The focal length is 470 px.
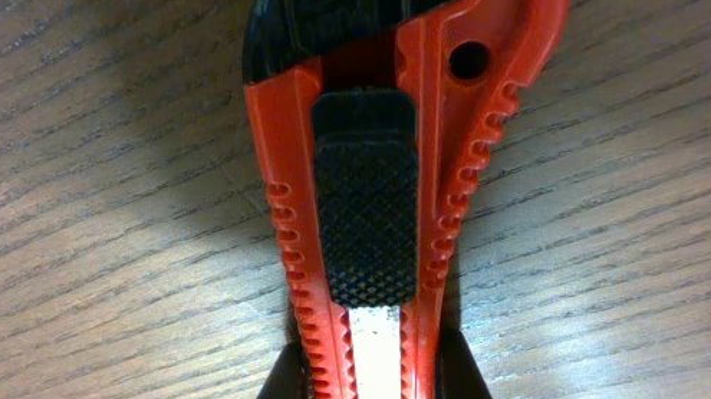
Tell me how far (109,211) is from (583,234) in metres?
0.081

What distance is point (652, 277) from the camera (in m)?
0.085

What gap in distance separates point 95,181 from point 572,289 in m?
0.086

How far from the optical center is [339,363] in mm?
85

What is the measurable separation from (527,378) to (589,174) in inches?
2.10

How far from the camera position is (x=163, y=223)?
81mm

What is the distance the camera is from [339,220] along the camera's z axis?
6.7 centimetres

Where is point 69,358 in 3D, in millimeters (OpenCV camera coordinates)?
(-62, 35, 103)

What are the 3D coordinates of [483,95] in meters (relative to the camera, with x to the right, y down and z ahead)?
(0.017, -0.014, 0.062)

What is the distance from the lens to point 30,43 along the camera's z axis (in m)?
0.064

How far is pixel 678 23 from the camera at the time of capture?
0.195 ft

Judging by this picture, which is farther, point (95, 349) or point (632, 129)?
point (95, 349)

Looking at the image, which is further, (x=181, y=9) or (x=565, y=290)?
(x=565, y=290)

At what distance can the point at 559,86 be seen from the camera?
0.065m

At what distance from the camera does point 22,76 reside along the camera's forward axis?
66mm

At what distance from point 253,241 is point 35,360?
0.063 m

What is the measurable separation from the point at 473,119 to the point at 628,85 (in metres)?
0.023

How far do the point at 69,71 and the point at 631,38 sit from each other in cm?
7.7

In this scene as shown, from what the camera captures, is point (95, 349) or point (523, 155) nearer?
point (523, 155)

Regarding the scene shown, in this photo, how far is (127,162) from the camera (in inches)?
2.90

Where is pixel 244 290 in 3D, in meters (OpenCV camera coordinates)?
(-0.021, 0.017, 0.089)
